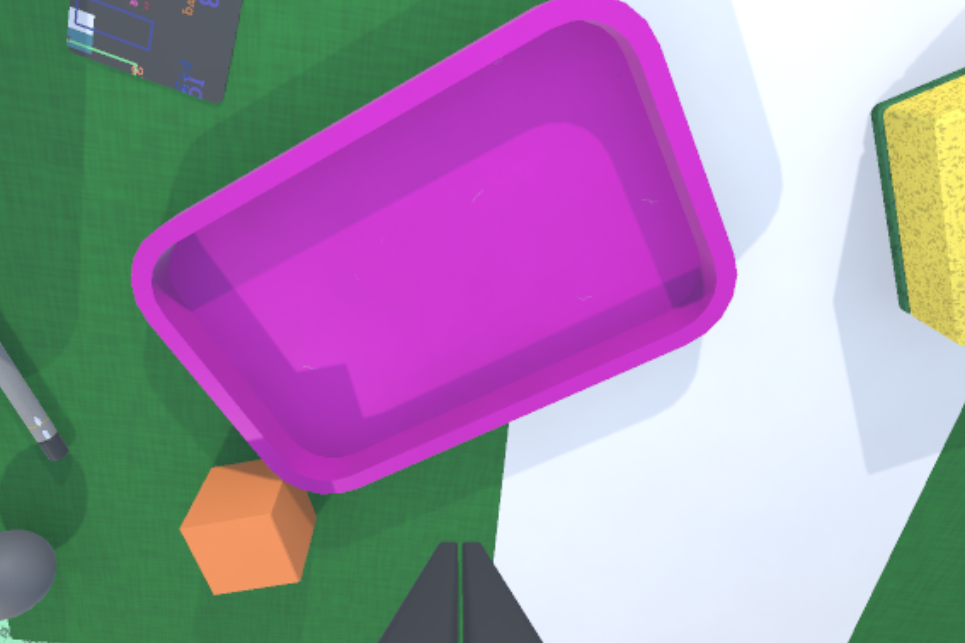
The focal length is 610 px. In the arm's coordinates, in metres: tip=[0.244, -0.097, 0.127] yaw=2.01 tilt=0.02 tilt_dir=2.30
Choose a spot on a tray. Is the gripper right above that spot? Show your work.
Tray: pixel (450, 252)
Going straight down, the gripper lands at: (450, 255)
Gap right in the image: about 0.000 m
Gap up in the image: about 0.001 m
Image right, in the arm's axes = (cos(yaw), sin(yaw)) = (cos(2.01), sin(2.01)) = (-0.425, 0.905)
Image up, in the arm's axes = (-sin(yaw), cos(yaw)) = (-0.905, -0.425)
Move = gap right * image right + gap up * image up = 0.000 * (-0.425, 0.905) + 0.001 * (-0.905, -0.425) = (-0.001, 0.000) m
Target = tip + move = (0.244, -0.097) + (-0.001, 0.000) = (0.243, -0.097) m
Length of the move = sqrt((-0.001)^2 + 0.000^2) = 0.001 m
Lined up (within 0.02 m)? 0.001 < 0.02, so yes
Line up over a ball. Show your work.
Ball: pixel (4, 575)
Going straight down, the gripper lands at: (450, 255)
Gap right in the image: about -0.202 m
Gap up in the image: about -0.138 m
Image right, in the arm's axes = (cos(yaw), sin(yaw)) = (cos(2.01), sin(2.01)) = (-0.425, 0.905)
Image up, in the arm's axes = (-sin(yaw), cos(yaw)) = (-0.905, -0.425)
Move = gap right * image right + gap up * image up = -0.202 * (-0.425, 0.905) + (-0.138) * (-0.905, -0.425) = (0.211, -0.124) m
Target = tip + move = (0.244, -0.097) + (0.211, -0.124) = (0.455, -0.221) m
Length of the move = sqrt(0.211^2 + (-0.124)^2) = 0.245 m
Lined up already (within 0.02 m)? 0.245 >= 0.02, so no
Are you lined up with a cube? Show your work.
Cube: pixel (249, 528)
Going straight down, the gripper lands at: (450, 255)
Gap right in the image: about -0.085 m
Gap up in the image: about -0.105 m
Image right, in the arm's axes = (cos(yaw), sin(yaw)) = (cos(2.01), sin(2.01)) = (-0.425, 0.905)
Image up, in the arm's axes = (-sin(yaw), cos(yaw)) = (-0.905, -0.425)
Move = gap right * image right + gap up * image up = -0.085 * (-0.425, 0.905) + (-0.105) * (-0.905, -0.425) = (0.131, -0.032) m
Target = tip + move = (0.244, -0.097) + (0.131, -0.032) = (0.375, -0.129) m
Length of the move = sqrt(0.131^2 + (-0.032)^2) = 0.135 m
Lined up (within 0.02 m)? 0.135 >= 0.02, so no
